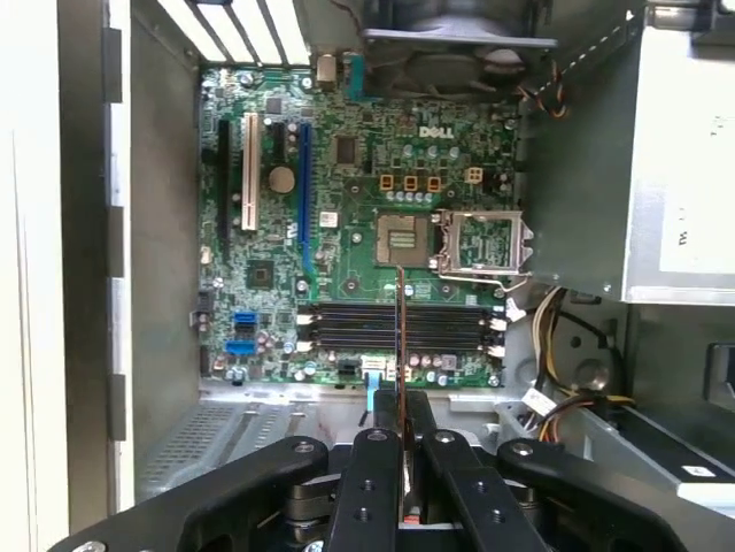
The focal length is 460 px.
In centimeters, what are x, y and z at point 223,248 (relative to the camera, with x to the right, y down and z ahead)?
(-11.3, -2.5, 35.4)

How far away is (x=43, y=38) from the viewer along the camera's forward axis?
193 millimetres

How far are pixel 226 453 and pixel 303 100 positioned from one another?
0.258 metres

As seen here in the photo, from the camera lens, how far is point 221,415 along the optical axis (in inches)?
13.66

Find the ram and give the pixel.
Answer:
(401, 334)

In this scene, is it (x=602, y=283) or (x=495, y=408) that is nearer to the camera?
(x=602, y=283)

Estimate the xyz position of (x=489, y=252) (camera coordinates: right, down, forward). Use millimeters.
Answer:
(97, -23, 362)

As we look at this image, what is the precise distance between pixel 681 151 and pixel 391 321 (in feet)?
0.712

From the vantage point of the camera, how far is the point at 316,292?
36.2 cm

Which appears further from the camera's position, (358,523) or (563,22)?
(563,22)

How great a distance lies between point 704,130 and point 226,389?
1.185 feet

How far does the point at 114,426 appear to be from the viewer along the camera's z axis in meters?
0.210

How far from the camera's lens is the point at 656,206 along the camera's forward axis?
0.217 m

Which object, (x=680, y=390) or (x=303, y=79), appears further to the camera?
(x=303, y=79)

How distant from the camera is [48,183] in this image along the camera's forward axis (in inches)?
7.81

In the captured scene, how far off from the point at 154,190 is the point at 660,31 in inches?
11.26

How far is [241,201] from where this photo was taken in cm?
34.6

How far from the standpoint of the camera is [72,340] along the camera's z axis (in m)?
0.203
